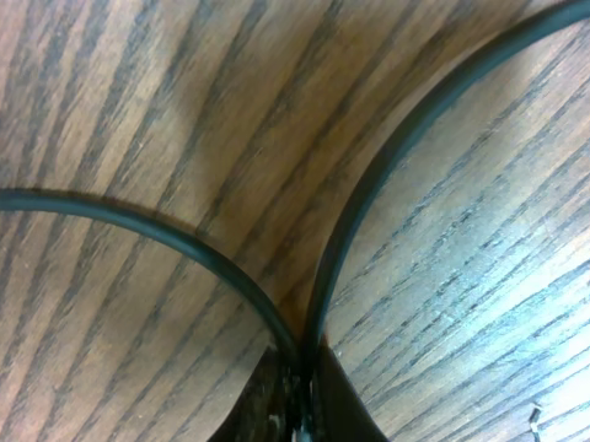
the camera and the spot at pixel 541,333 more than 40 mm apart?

Yes.

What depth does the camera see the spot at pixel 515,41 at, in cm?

Approximately 6.8 cm.

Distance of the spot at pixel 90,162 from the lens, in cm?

Approximately 8.2 cm.

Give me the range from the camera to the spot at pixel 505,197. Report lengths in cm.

Approximately 8.0 cm.

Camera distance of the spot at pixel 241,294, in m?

Approximately 0.090 m.

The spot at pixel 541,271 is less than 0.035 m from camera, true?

No.

